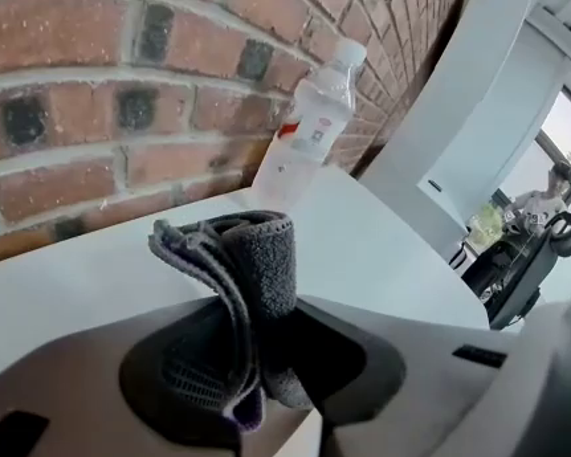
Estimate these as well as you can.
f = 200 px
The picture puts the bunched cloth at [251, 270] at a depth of eight centimetres.
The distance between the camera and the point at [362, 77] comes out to thirty-six centimetres.
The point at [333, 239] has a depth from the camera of thirty-one centimetres.
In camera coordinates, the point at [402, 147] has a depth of eighty-six centimetres.
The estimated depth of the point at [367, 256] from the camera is thirty-three centimetres.
